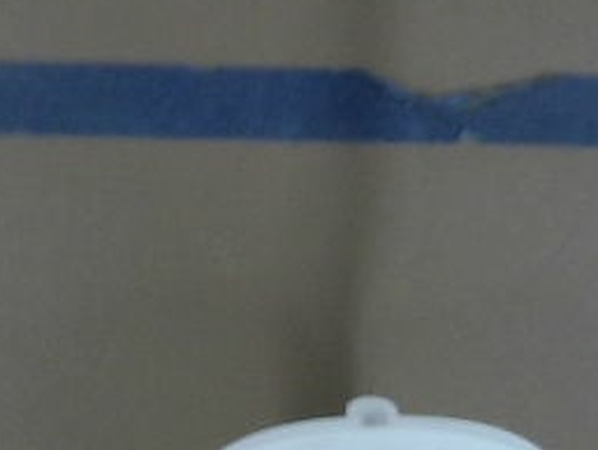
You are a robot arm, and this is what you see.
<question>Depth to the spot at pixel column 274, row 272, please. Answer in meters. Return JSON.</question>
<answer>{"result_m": 0.171}</answer>
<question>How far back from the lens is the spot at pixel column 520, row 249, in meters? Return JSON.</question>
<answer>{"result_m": 0.173}</answer>
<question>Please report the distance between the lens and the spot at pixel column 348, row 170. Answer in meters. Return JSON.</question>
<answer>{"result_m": 0.168}</answer>
